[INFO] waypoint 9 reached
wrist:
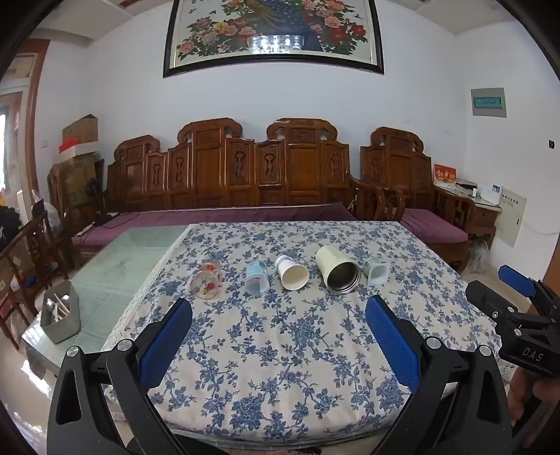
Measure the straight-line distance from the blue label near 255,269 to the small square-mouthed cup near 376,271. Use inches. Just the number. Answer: 12.2
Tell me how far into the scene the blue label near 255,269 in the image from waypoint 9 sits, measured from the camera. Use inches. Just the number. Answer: 20.2
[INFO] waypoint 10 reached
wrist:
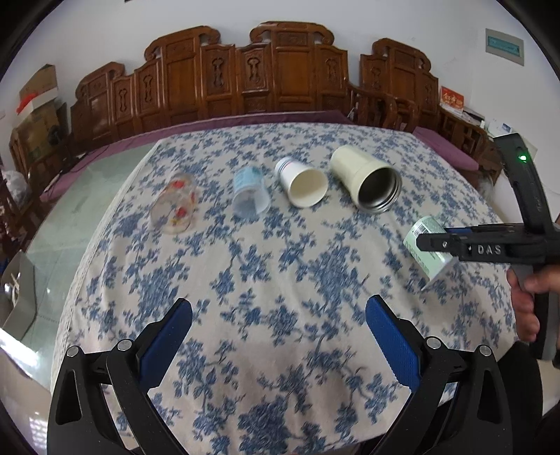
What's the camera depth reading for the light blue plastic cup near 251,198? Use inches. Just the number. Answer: 12.5
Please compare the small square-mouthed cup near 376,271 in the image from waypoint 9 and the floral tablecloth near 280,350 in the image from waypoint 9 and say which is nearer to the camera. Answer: floral tablecloth
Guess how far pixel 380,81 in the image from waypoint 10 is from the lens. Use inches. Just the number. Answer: 41.3
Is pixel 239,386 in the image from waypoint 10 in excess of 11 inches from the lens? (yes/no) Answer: no
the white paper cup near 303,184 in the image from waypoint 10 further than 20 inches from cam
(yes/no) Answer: no
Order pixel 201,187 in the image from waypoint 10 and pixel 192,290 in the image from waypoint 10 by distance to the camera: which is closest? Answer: pixel 192,290 in the image from waypoint 10
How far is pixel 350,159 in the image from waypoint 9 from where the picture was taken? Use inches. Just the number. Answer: 60.5
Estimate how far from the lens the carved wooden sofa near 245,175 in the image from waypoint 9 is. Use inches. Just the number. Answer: 59.3
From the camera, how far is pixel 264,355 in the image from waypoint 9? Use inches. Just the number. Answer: 13.6
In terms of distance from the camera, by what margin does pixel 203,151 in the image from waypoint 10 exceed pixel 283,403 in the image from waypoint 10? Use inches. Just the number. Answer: 14.0
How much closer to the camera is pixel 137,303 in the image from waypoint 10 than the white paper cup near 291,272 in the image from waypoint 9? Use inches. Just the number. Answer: 11.0
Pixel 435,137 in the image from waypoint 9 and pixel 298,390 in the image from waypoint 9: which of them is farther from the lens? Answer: pixel 435,137 in the image from waypoint 9
